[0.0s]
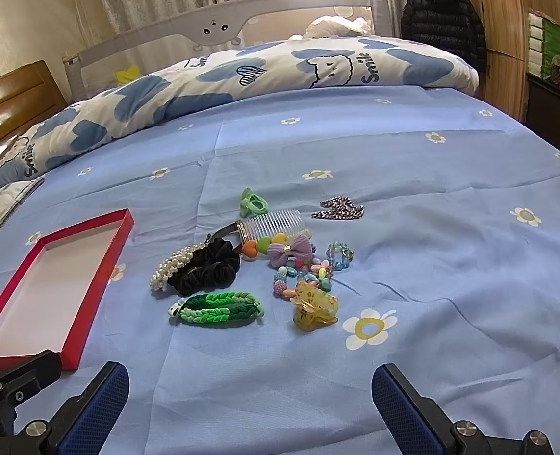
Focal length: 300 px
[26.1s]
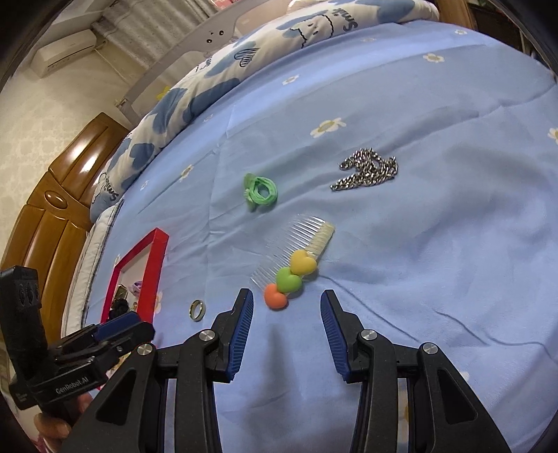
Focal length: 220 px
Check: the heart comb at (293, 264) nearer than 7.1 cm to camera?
No.
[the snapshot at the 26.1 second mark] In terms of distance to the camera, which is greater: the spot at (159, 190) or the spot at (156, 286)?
Probably the spot at (159, 190).
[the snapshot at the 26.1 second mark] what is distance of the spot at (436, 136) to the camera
I'd estimate 16 cm.
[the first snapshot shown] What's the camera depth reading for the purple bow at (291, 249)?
I'd estimate 31 cm.
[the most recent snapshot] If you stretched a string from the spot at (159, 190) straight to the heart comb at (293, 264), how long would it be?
About 49 cm apart.
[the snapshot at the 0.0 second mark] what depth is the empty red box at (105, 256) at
It's about 34 cm away.
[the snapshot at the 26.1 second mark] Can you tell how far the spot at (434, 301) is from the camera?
10 cm from the camera.
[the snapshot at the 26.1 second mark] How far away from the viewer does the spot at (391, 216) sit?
15 cm from the camera.
